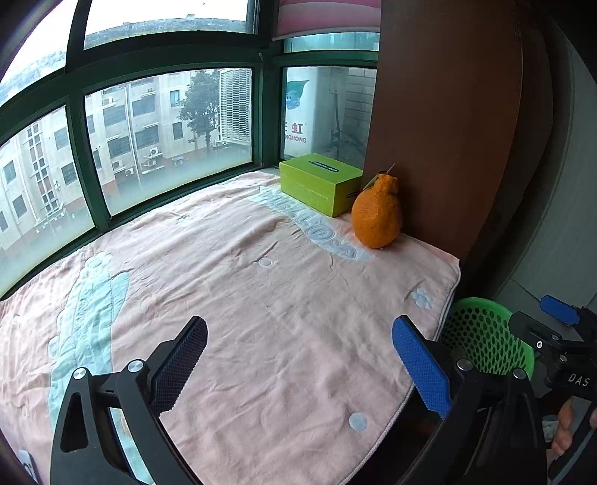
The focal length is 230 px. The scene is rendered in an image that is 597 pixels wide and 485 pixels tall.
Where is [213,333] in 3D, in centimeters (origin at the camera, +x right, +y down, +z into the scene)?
(-11.8, 11.2, 29.5)

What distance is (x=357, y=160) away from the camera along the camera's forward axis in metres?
1.147

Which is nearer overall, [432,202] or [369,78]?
[432,202]

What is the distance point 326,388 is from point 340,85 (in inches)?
45.93

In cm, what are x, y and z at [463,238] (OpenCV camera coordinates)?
(34.6, -3.1, 39.1)

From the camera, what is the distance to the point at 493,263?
0.676m

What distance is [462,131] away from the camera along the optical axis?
0.965 ft

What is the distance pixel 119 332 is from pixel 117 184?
452 millimetres

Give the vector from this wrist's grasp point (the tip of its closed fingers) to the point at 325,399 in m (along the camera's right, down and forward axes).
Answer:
(0.032, 0.135, 0.097)

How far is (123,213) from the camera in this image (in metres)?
0.528

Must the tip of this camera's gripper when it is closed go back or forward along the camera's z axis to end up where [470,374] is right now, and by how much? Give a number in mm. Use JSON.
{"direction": "back", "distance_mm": 74}

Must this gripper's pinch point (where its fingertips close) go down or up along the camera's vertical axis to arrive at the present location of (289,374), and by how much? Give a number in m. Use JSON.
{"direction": "down", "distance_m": 0.113}

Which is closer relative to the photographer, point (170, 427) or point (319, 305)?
point (170, 427)

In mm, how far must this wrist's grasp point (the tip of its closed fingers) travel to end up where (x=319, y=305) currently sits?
216

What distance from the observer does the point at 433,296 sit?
352mm

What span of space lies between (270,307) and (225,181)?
533 mm

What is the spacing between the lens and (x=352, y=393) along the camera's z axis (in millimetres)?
233

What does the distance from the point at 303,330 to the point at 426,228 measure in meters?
0.347

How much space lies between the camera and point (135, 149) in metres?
0.481

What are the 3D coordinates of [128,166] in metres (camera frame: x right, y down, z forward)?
(-0.485, -0.250, 0.488)

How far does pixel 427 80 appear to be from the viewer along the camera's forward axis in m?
0.285

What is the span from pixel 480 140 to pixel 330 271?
379mm

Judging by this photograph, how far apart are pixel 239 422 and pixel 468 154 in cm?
54.4

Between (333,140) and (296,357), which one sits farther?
(333,140)

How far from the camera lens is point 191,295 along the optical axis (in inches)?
13.57

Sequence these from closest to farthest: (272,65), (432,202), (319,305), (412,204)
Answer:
(319,305) < (432,202) < (412,204) < (272,65)

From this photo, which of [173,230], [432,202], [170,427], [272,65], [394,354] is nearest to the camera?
[170,427]
